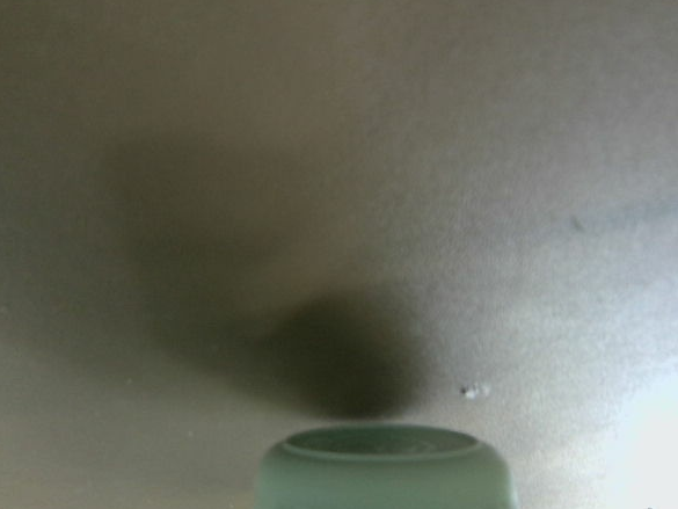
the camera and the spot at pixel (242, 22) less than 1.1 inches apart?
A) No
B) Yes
A
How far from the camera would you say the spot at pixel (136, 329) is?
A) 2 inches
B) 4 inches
B
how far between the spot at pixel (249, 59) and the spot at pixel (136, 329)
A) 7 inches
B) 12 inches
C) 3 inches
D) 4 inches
C
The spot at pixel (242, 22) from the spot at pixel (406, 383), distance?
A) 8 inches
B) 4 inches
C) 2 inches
B
